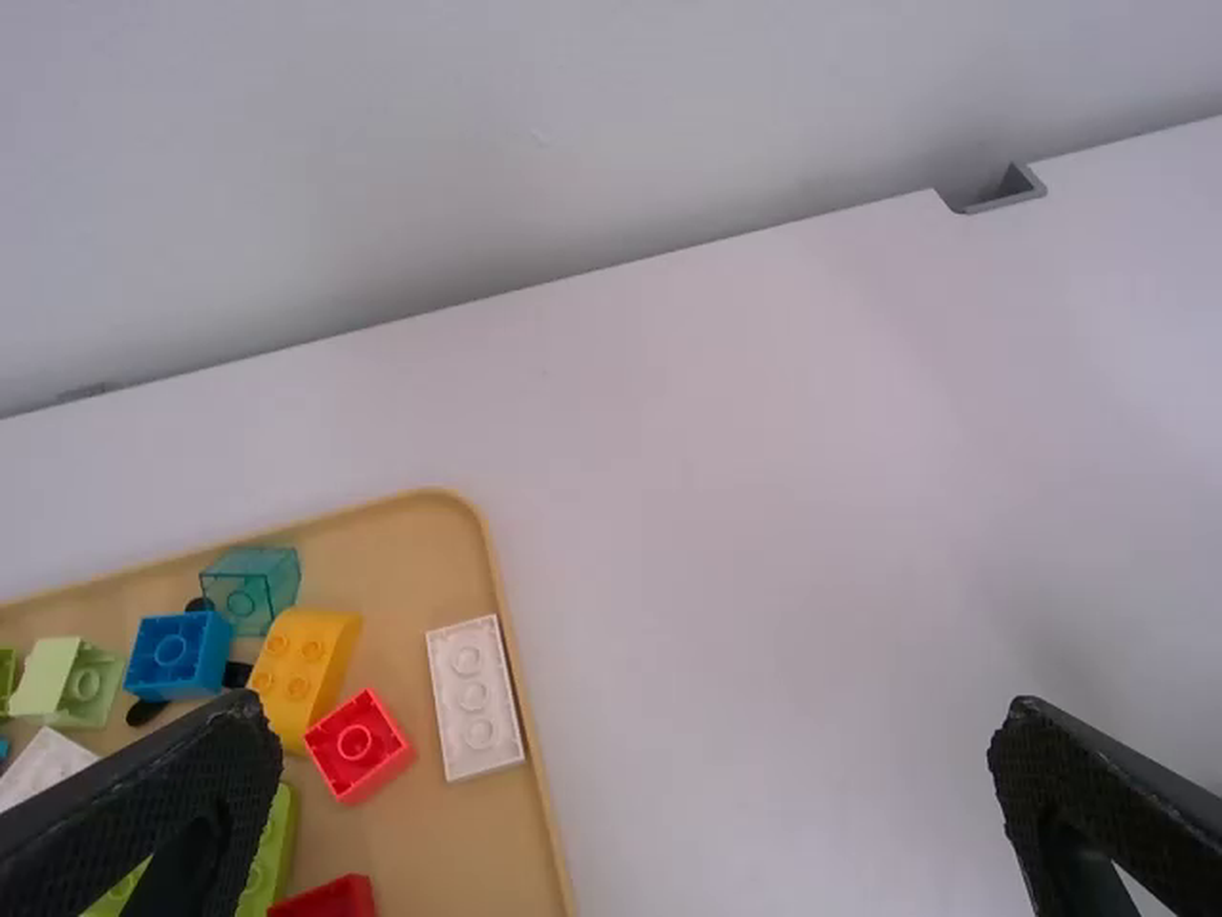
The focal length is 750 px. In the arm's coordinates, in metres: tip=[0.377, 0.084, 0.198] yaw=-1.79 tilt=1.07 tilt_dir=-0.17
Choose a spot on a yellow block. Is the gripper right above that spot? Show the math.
Yellow block: at (308, 648)
Going straight down, the gripper lands at: (688, 897)
Error right in the image ≈ -0.158 m
Error up in the image ≈ 0.093 m
Image right, in the arm's axes = (cos(yaw), sin(yaw)) = (cos(-1.79), sin(-1.79)) = (-0.217, -0.976)
Image up, in the arm's axes = (-sin(yaw), cos(yaw)) = (0.976, -0.217)
Move = error right × image right + error up × image up = -0.158 × (-0.217, -0.976) + 0.093 × (0.976, -0.217) = (0.125, 0.134) m
New position = tip + move = (0.377, 0.084) + (0.125, 0.134) = (0.502, 0.218) m
Length of the move = √(0.125² + 0.134²) = 0.183 m
Lined up (within 0.02 m)? 0.183 ≥ 0.02, so no
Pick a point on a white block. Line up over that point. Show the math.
White block: at (52, 755)
Going straight down, the gripper lands at: (688, 897)
Error right in the image ≈ -0.260 m
Error up in the image ≈ 0.052 m
Image right, in the arm's axes = (cos(yaw), sin(yaw)) = (cos(-1.79), sin(-1.79)) = (-0.217, -0.976)
Image up, in the arm's axes = (-sin(yaw), cos(yaw)) = (0.976, -0.217)
Move = error right × image right + error up × image up = -0.260 × (-0.217, -0.976) + 0.052 × (0.976, -0.217) = (0.107, 0.242) m
New position = tip + move = (0.377, 0.084) + (0.107, 0.242) = (0.484, 0.326) m
Length of the move = √(0.107² + 0.242²) = 0.265 m
Already lined up (within 0.02 m)? 0.265 ≥ 0.02, so no
